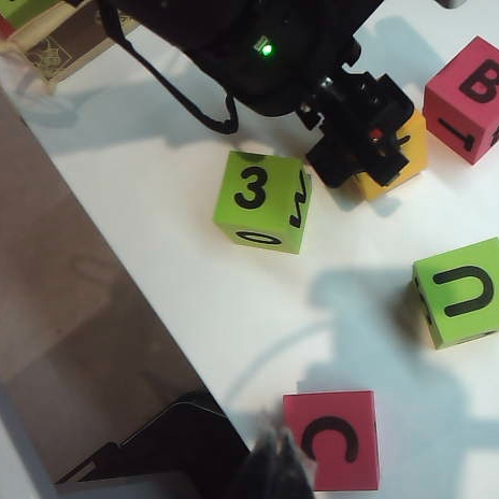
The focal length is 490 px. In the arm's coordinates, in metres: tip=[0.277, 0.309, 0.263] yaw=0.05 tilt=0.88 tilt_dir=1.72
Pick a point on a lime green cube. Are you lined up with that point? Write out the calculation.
Lime green cube: pixel (262, 207)
Spot straight below the gripper: (348, 429)
Error right in the picture ≈ -0.054 m
Error up in the picture ≈ 0.133 m
Picture right, in the arm's axes = (cos(yaw), sin(yaw)) = (cos(0.05), sin(0.05)) = (0.999, 0.050)
Picture up, in the arm's axes = (-sin(yaw), cos(yaw)) = (-0.050, 0.999)
Move = error right × picture right + error up × picture up = -0.054 × (0.999, 0.050) + 0.133 × (-0.050, 0.999) = (-0.061, 0.130) m
Goal = tip + move = (0.277, 0.309) + (-0.061, 0.130) = (0.216, 0.439) m
Length of the move = √((-0.061)² + 0.130²) = 0.144 m
Lined up (within 0.02 m)? 0.144 ≥ 0.02, so no
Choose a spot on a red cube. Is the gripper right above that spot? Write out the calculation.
Red cube: pixel (331, 425)
Spot straight below the gripper: (348, 429)
Error right in the picture ≈ -0.009 m
Error up in the picture ≈ 0.001 m
Picture right, in the arm's axes = (cos(yaw), sin(yaw)) = (cos(0.05), sin(0.05)) = (0.999, 0.050)
Picture up, in the arm's axes = (-sin(yaw), cos(yaw)) = (-0.050, 0.999)
Move = error right × picture right + error up × picture up = -0.009 × (0.999, 0.050) + 0.001 × (-0.050, 0.999) = (-0.009, 0.001) m
Goal = tip + move = (0.277, 0.309) + (-0.009, 0.001) = (0.268, 0.310) m
Length of the move = √((-0.009)² + 0.001²) = 0.009 m
Lined up (within 0.02 m)? 0.009 < 0.02, so yes
